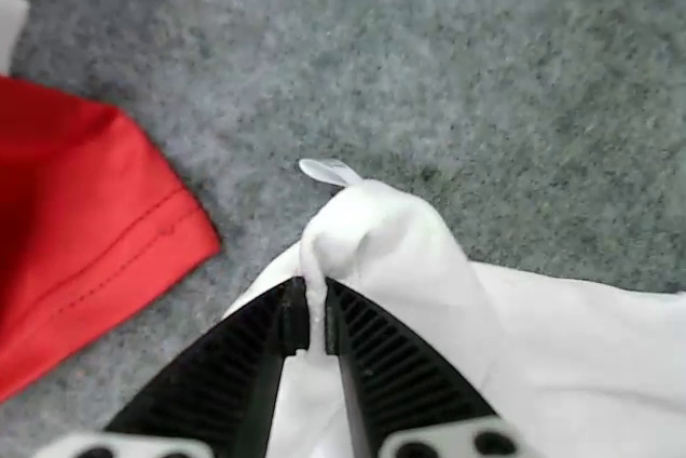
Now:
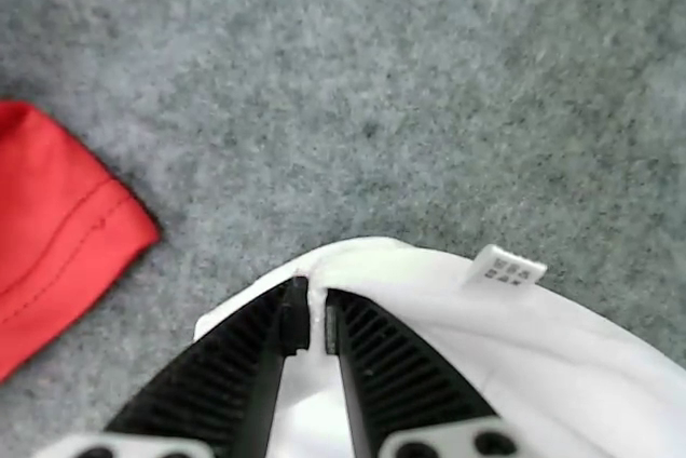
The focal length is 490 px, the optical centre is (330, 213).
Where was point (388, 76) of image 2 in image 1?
[452, 127]
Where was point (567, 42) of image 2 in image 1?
[614, 120]
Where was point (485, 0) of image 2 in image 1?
[548, 72]
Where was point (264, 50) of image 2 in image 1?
[343, 88]
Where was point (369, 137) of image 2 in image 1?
[426, 180]
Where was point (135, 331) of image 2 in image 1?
[177, 333]
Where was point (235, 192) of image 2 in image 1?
[295, 215]
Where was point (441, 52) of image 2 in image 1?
[503, 112]
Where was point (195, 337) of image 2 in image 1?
hidden
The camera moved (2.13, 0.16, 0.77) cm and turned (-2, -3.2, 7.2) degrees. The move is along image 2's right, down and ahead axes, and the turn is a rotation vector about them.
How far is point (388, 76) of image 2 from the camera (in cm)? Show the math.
Match in image 1: (452, 127)
Lens distortion: small
Without the rotation = (452, 127) rotated by (2, 3.2, -7.2) degrees = (469, 91)
Parallax in x = 469 - 388 = 81 px
Pixels from centre = 469 - 330 = 139 px
Depth = (focal length × move right - pixels from centre × move ahead) / parallax = (490 × 2.13 - 139 × 0.77) / 81 = (1043.7 - 107.03) / 81 = 936.67 / 81 = 11.6 cm
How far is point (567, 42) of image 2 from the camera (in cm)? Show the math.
Match in image 1: (614, 120)
Lens distortion: small
Without the rotation = (614, 120) rotated by (2, 3.2, -7.2) degrees = (639, 60)
Parallax in x = 639 - 567 = 72 px
Pixels from centre = 639 - 330 = 309 px
Depth = (focal length × move right - pixels from centre × move ahead) / parallax = (490 × 2.13 - 309 × 0.77) / 72 = (1043.7 - 237.93) / 72 = 805.77 / 72 = 11.2 cm
